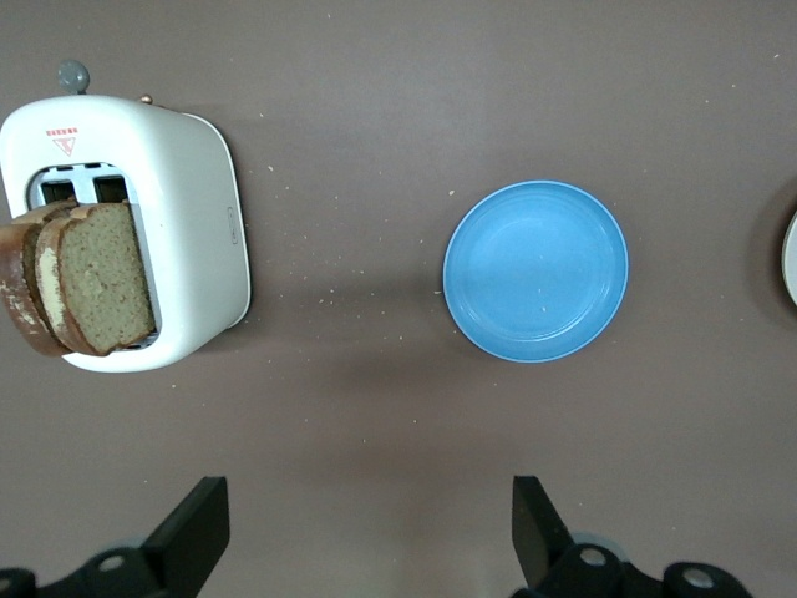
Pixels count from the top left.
vertical offset, wrist-cam image, gripper line to the tan bread slice near x=90, y=268
Report lengths in inches.
Answer:
Up by 2.8 inches.
Along the approach vector, what's the offset from the TCP to the tan bread slice near x=90, y=268, in inches?
Answer:
Approx. 7.2 inches.
I need to line up with the blue plate near x=536, y=268. How far sideways, in inches?
Answer:
Right by 6.2 inches.
What's the left-right separation from the fingertips to the toaster near x=92, y=148, in inches?
Answer:
Left by 8.9 inches.
how far left-right is the tan bread slice near x=90, y=268 relative to the hand
Report lengths in inches.
Answer:
Left by 8.3 inches.
